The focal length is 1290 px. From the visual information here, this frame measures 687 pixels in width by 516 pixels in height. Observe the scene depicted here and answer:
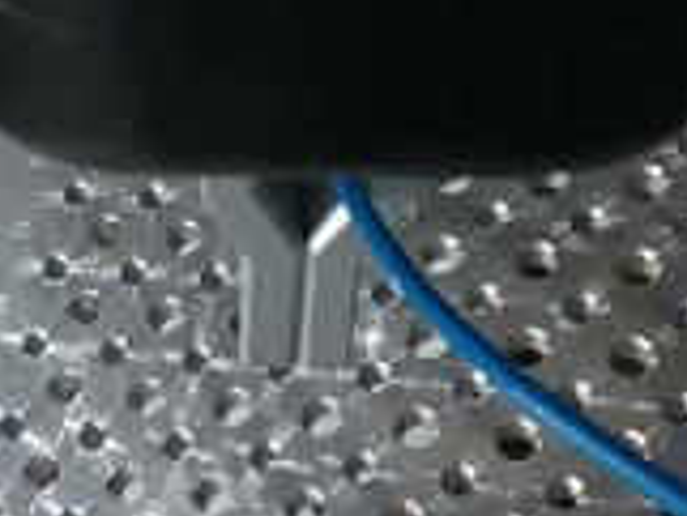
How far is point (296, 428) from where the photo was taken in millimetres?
275

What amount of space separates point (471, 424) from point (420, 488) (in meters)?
0.02

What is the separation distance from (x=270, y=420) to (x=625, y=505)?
0.238 feet

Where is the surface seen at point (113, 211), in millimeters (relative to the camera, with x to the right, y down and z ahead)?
(-55, -11, 307)

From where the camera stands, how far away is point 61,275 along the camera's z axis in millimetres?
302

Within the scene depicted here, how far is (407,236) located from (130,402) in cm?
7.2

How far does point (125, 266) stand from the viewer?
0.985 feet

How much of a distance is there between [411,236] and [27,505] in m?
0.10

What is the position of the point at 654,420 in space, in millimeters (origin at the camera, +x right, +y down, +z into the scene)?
(60, 32, 263)

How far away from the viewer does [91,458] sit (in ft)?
0.92

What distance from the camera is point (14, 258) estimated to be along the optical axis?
0.31 m

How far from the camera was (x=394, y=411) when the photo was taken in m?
0.27

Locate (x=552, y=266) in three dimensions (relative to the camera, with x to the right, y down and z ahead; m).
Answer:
(0.044, 0.002, 0.284)

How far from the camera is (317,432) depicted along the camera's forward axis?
0.28 meters

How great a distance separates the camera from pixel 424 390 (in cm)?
27.4

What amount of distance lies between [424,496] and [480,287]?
0.05 meters

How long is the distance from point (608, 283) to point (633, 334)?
0.01 m

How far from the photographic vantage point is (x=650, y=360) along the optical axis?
27.1 centimetres
